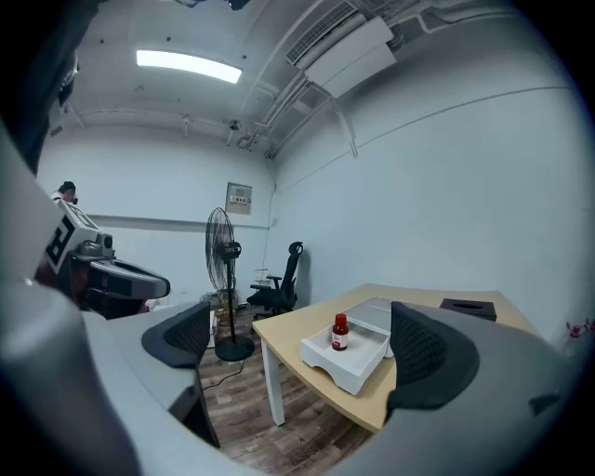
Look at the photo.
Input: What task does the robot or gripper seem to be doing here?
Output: It seems to be reaching toward the table to handle a small red bottle in a white tray.
Input: Is it the bottle at pixel (341, 333) or pixel (387, 162) that's farther from the camera?
Output: Pixel (387, 162).
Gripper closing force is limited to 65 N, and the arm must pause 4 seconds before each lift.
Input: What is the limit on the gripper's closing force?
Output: 65 N
Input: At what distance from the camera does pixel (251, 204) appear? Round it.
Output: ~2.4 meters.
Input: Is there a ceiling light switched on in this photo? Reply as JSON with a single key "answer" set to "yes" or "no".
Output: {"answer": "yes"}
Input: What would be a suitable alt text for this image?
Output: Fisheye view from a robot gripper facing a wooden-topped table in a room with pale walls.
Input: If I'm looking through this camera, how far away is pixel (213, 244)? Round it.
Output: ~1.2 meters.
Input: Along the viewing direction, how far away is pixel (417, 252)? Round it.
Output: ~0.8 meters.
